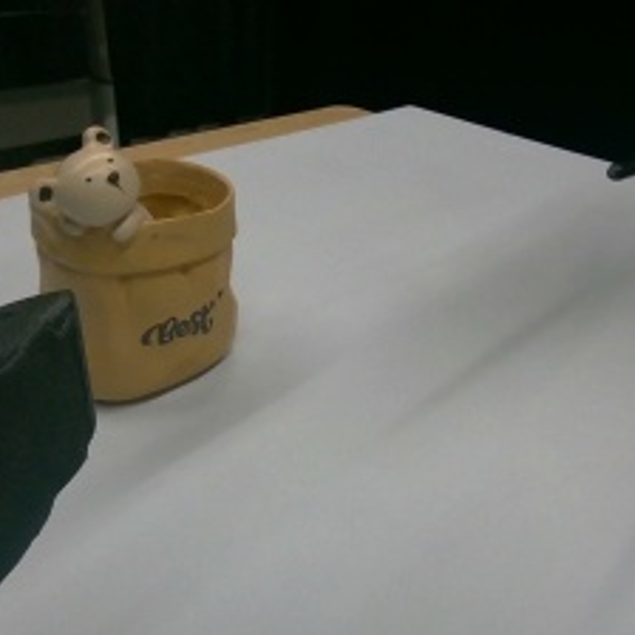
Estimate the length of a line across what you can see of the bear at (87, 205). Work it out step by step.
True span ≈ 3.2 cm
Opposite edges: (63, 230), (129, 164)
Apparent span = √((129 − 63)² + (230 − 164)²) = 93 px
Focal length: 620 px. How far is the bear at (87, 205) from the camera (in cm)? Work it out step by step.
Distance = focal length × true span ÷ apparent span = 620 × 3.2 ÷ 93 = 21.3 cm
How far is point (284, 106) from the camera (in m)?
1.54
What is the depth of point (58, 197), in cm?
19.4
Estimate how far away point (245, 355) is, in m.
0.29
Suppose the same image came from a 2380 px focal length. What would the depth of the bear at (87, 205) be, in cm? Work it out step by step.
Distance = focal length × true span ÷ apparent span = 2380 × 3.2 ÷ 93 = 81.9 cm
